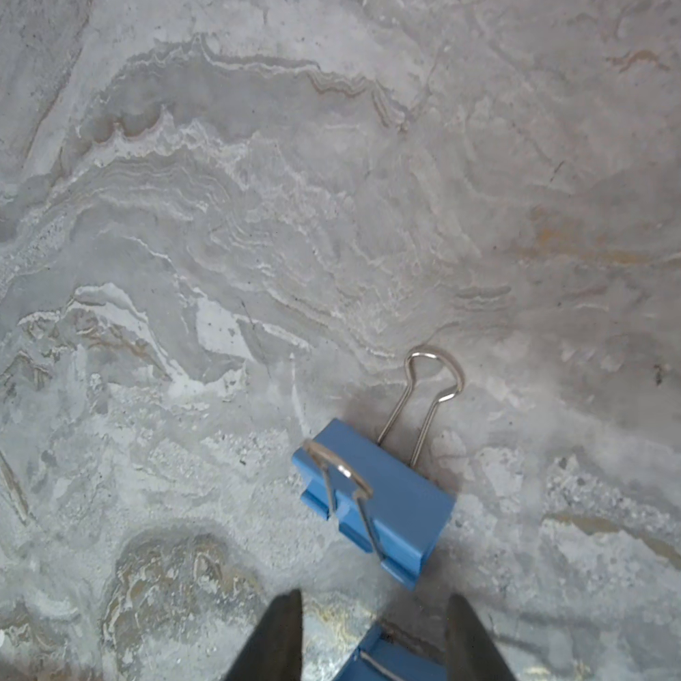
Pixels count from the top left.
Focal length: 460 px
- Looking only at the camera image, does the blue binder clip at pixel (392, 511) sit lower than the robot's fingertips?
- no
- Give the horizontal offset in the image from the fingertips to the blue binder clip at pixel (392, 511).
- right 0.5 cm
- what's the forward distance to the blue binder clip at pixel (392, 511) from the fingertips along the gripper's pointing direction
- 4.5 cm
